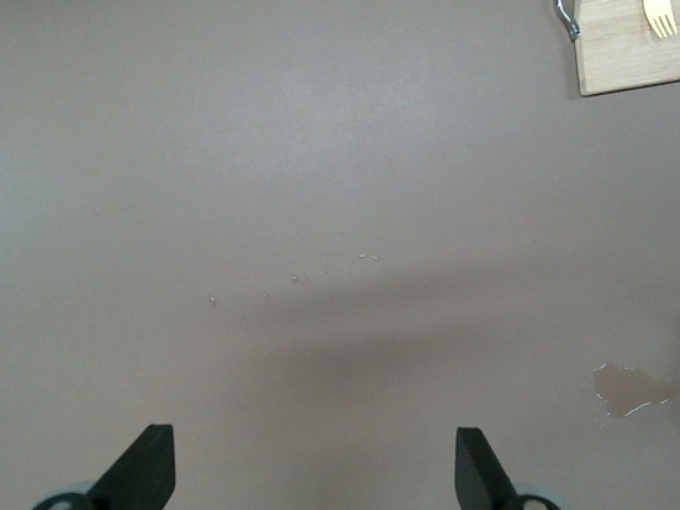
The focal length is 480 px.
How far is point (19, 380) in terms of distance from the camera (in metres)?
0.602

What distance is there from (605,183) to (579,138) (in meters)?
0.059

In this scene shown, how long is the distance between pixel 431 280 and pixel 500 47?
0.269 meters

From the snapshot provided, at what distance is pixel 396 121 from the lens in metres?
0.534

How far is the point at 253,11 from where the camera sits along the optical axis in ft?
1.722

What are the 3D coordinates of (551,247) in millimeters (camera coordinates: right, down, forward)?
(244, -9, 546)

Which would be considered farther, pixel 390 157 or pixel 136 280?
pixel 136 280

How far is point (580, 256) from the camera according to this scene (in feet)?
1.791

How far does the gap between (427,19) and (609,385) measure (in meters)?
0.476

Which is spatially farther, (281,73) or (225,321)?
(225,321)

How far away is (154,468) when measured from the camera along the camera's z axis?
0.137 m

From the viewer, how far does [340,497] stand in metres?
0.604

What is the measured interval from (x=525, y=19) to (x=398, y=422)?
0.485 m

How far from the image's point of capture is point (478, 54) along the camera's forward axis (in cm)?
52.0

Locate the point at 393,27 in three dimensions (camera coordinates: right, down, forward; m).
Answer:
(0.058, -0.248, 0.520)

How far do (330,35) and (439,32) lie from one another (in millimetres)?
120

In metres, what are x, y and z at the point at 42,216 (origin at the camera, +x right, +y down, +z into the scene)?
(-0.354, -0.046, 0.570)

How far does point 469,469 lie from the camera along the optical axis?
0.135 m

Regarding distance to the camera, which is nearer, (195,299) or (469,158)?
(469,158)

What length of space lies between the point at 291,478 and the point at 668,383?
0.475 m

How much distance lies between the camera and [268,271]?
56.6 centimetres
